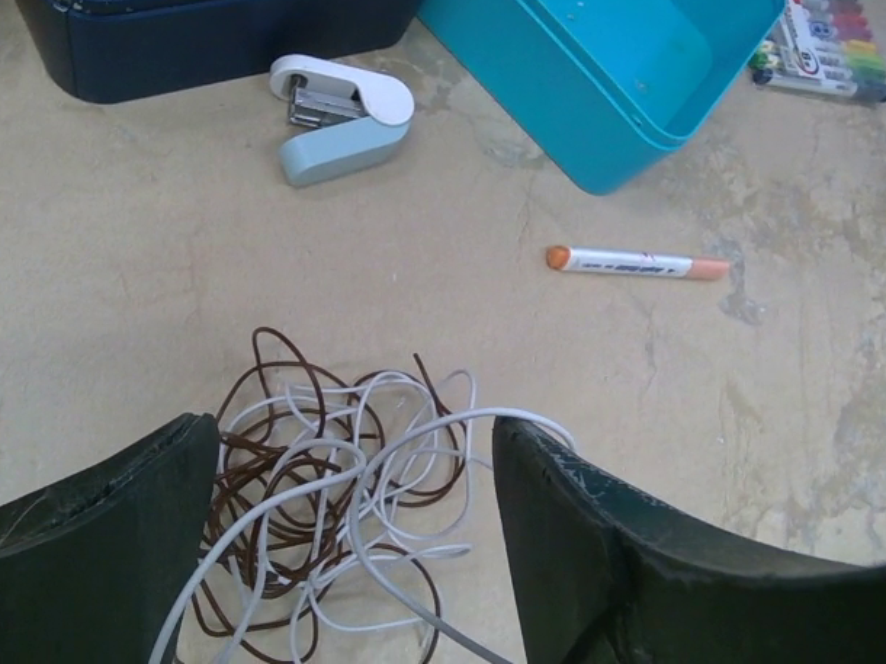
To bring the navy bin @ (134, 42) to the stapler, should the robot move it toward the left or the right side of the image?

right

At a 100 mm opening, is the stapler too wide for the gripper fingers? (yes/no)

no

